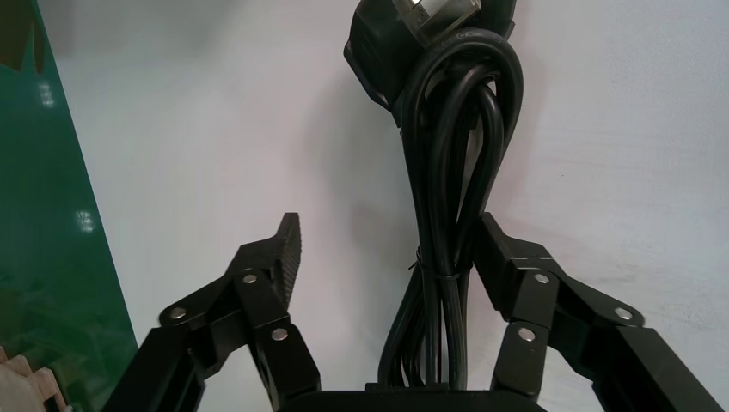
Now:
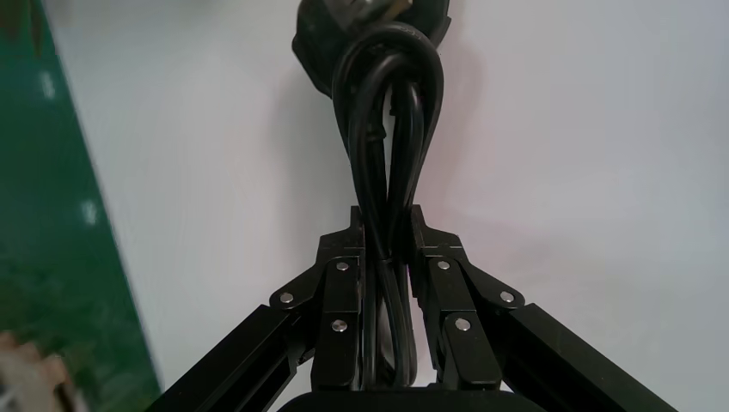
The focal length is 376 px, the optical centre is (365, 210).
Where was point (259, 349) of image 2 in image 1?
on the gripper
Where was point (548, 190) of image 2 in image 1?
hidden
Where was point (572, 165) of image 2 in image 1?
hidden
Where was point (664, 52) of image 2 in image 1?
[589, 176]
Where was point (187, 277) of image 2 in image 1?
hidden
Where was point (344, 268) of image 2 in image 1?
on the gripper
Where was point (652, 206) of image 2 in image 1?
hidden
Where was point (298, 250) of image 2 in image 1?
hidden
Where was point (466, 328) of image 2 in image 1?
on the gripper
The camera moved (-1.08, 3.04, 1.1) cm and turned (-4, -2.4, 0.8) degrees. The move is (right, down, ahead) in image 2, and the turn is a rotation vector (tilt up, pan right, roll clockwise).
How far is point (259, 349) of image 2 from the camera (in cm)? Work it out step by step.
In image 1: it moves with the camera, so can't triangulate
Estimated depth: about 9.0 cm
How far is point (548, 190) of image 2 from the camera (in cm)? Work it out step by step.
In image 1: hidden, so can't triangulate
Estimated depth: about 16.2 cm
